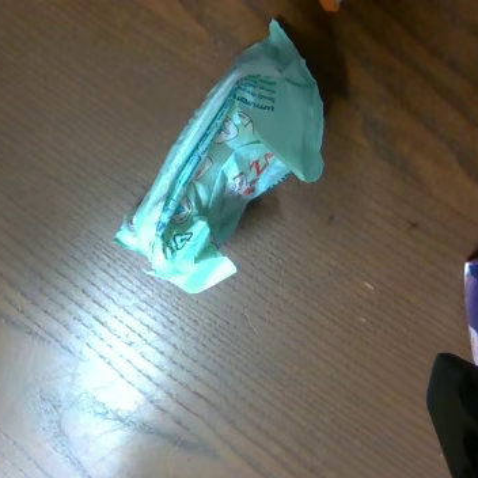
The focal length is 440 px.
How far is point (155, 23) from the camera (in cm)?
20.7
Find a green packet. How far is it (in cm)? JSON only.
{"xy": [196, 197], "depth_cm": 18.1}
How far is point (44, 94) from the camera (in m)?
0.22
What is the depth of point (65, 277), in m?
0.24
